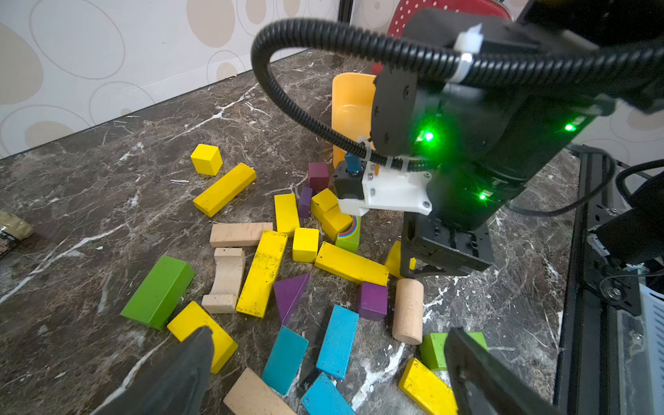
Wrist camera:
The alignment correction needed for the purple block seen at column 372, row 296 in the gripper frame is 1.9 inches right and 4.3 inches down.
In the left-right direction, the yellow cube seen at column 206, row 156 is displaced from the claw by 7.1 inches left.
